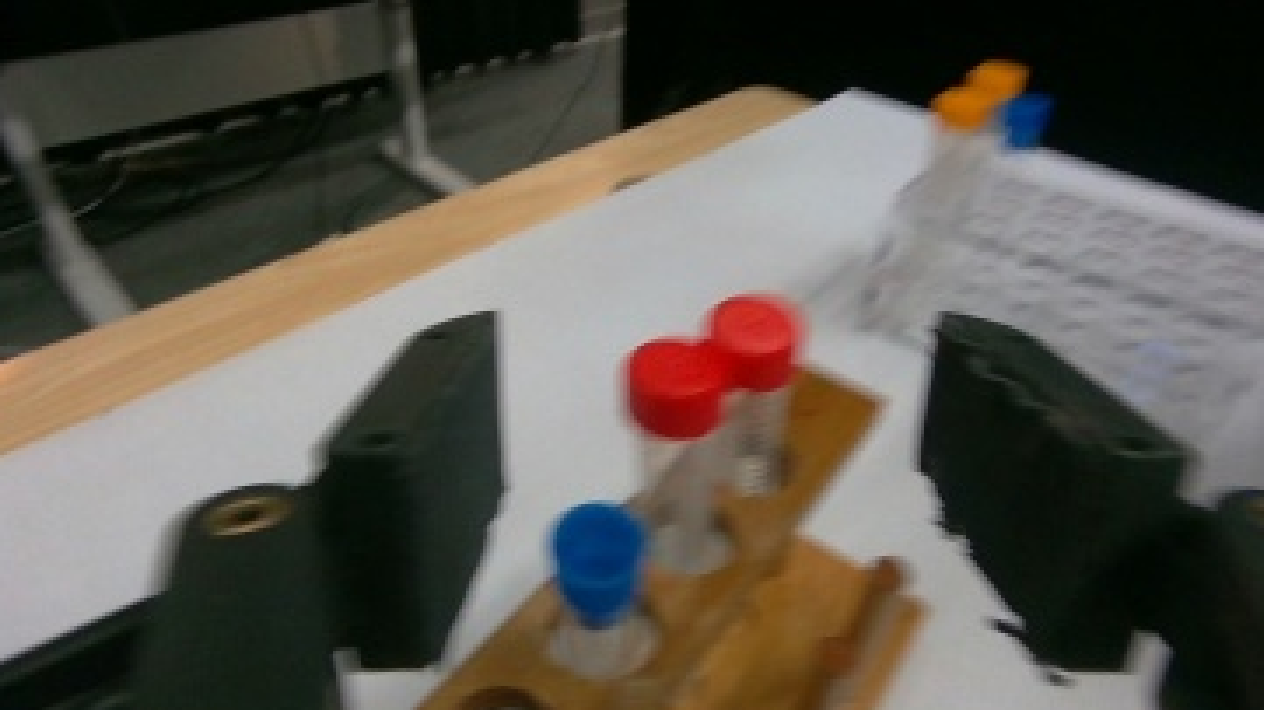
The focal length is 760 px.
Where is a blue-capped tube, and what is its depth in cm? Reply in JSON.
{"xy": [600, 561], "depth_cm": 12.4}
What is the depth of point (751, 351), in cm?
15.5
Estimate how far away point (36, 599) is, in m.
0.244
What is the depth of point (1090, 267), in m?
0.314
